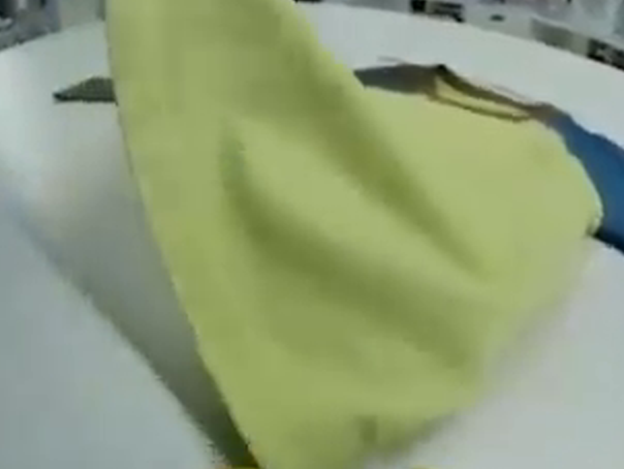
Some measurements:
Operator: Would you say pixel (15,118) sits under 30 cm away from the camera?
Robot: No
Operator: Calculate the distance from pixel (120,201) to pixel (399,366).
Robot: 19.6 cm
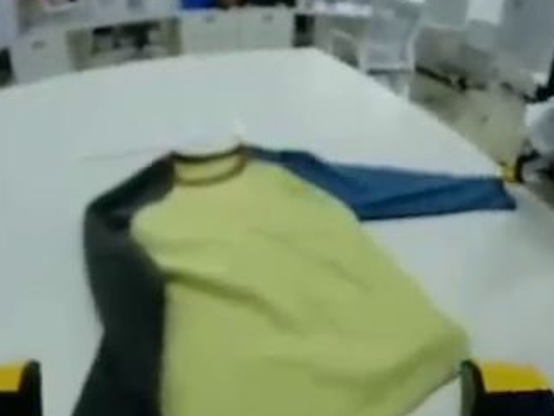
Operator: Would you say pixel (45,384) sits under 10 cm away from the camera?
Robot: No
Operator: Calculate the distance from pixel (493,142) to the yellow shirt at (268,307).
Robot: 289.4 cm
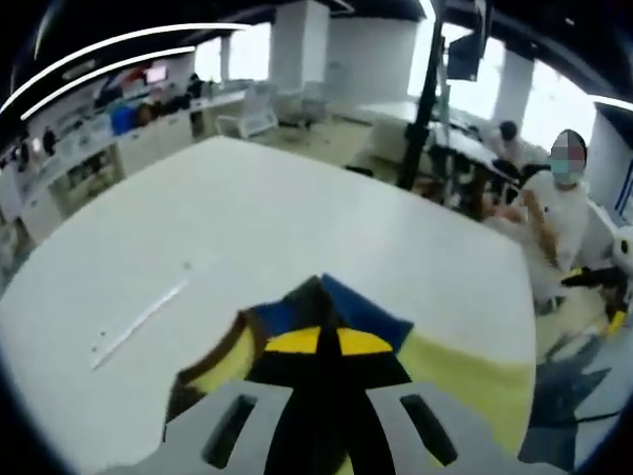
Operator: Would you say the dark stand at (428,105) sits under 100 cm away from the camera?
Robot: Yes
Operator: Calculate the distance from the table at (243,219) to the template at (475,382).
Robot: 48.0 cm
